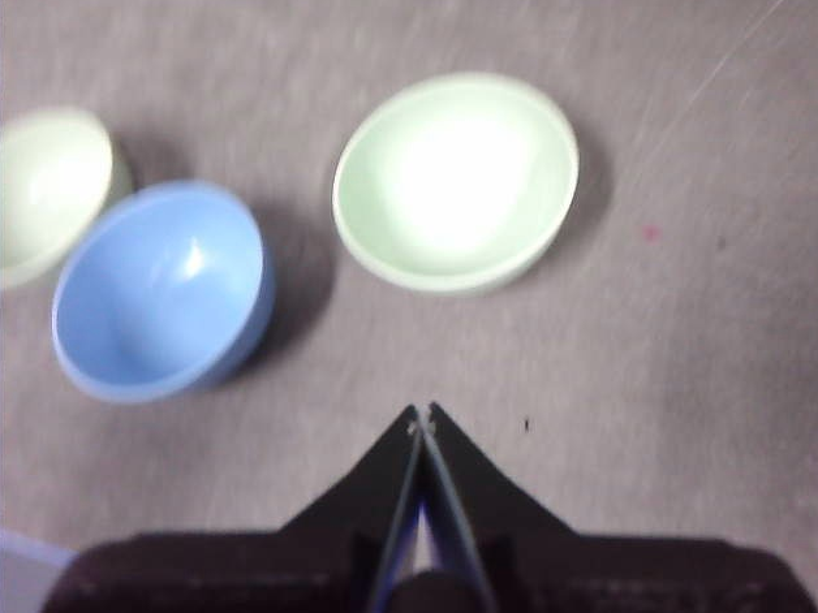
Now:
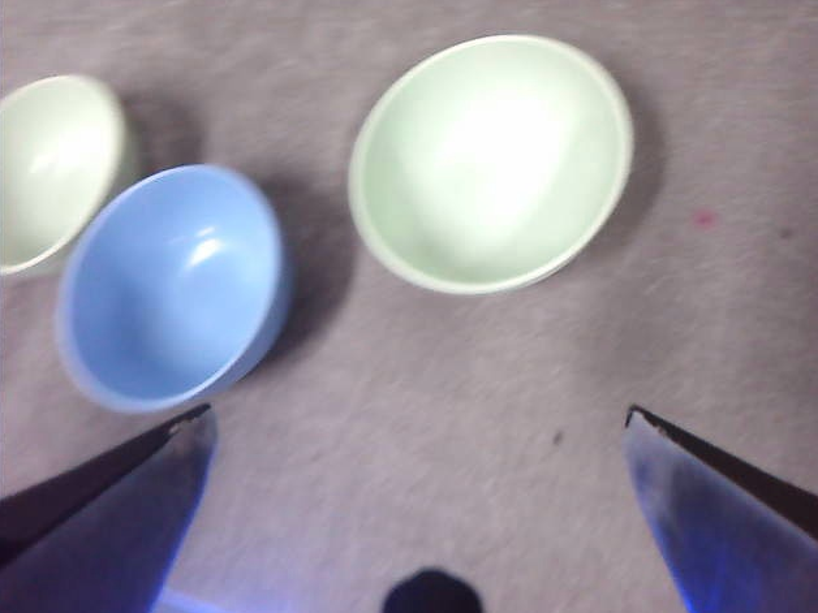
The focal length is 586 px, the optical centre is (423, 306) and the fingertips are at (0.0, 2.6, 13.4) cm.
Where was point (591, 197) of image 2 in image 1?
[548, 211]
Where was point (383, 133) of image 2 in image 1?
[362, 158]
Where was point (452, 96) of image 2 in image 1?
[423, 132]
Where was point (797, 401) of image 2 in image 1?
[741, 388]
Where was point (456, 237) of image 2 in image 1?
[429, 249]
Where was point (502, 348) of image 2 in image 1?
[474, 346]
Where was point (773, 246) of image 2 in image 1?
[711, 255]
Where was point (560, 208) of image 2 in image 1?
[522, 223]
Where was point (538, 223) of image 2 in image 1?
[503, 236]
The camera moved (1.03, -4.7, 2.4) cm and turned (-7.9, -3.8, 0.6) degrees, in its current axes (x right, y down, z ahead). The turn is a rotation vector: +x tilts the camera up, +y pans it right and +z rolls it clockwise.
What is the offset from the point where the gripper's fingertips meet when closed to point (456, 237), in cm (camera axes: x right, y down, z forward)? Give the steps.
In image 1: (429, 249)
Lens distortion: small
With the camera's turn undone = (429, 249) rotated by (7.9, 3.8, -0.6) degrees = (468, 165)
Disparity in y = 165 − 237 = -72 px
Pixels from centre = 165 − 306 = -141 px
Depth = (focal length × move down − pixels from centre × move ahead) ÷ disparity = (586 × (-4.7) − (-141) × 2.4) ÷ (-72) = (-2754.2 − (-338.4)) ÷ (-72) = -2415.8 ÷ (-72) = 33.6 cm
Right of the camera = (x − centre x) × depth ÷ focal length = (456 − 423) × 33.6 ÷ 586 = 1.9 cm
Down from the camera = (y − centre y) × depth ÷ focal length = (237 − 306) × 33.6 ÷ 586 = -4.0 cm
From the fingertips = (right, down, depth) − fingertips = (1.9, -4.0, 33.6) − (0.0, 2.6, 13.4) = (1.9, -6.6, 20.2) cm
Between the fingers? no
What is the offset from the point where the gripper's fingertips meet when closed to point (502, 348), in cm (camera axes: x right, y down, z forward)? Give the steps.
In image 1: (474, 346)
Lens distortion: small
With the camera's turn undone = (474, 346) rotated by (7.9, 3.8, -0.6) degrees = (514, 264)
Disparity in y = 264 − 348 = -84 px
Pixels from centre = 264 − 306 = -42 px
Depth = (focal length × move down − pixels from centre × move ahead) ÷ disparity = (586 × (-4.7) − (-42) × 2.4) ÷ (-84) = (-2754.2 − (-100.8)) ÷ (-84) = -2653.4 ÷ (-84) = 31.6 cm
Right of the camera = (x − centre x) × depth ÷ focal length = (502 − 423) × 31.6 ÷ 586 = 4.3 cm
Down from the camera = (y − centre y) × depth ÷ focal length = (348 − 306) × 31.6 ÷ 586 = 2.3 cm
From the fingertips = (right, down, depth) − fingertips = (4.3, 2.3, 31.6) − (0.0, 2.6, 13.4) = (4.3, -0.3, 18.2) cm
Between the fingers? no
